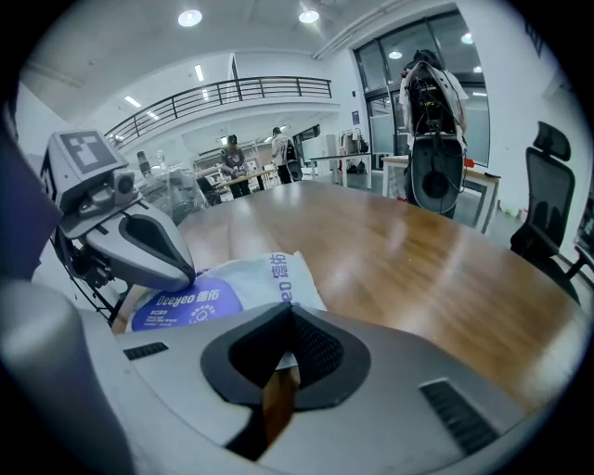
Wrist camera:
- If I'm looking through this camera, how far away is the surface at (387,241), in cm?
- The camera is 17.4 centimeters from the surface at (387,241).
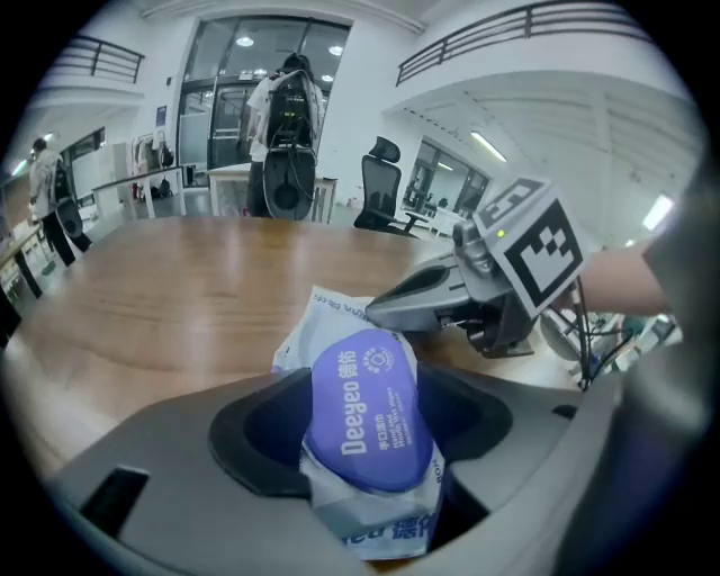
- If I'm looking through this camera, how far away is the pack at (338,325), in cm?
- The camera is 15.7 centimeters from the pack at (338,325).
